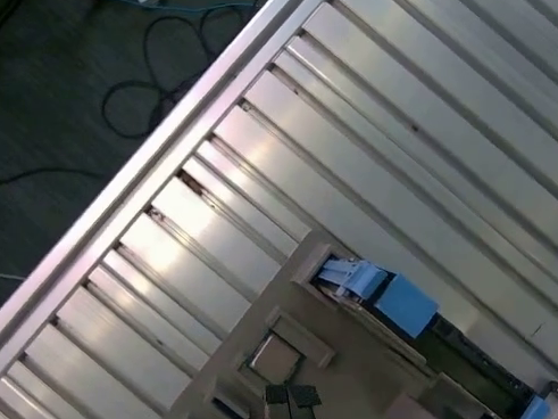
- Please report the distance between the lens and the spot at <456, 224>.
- The camera is 394 millimeters from the spot at <456, 224>.
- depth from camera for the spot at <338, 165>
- The spot at <338, 165> sits about 390 millimeters away.
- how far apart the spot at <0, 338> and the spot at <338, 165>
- Somewhere around 317 millimeters.
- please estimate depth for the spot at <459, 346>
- I'd estimate 226 millimeters.
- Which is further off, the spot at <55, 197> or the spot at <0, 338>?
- The spot at <55, 197> is further away.
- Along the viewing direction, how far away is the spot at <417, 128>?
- Depth: 399 millimeters.
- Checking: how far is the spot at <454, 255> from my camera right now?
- 390 millimeters or so.
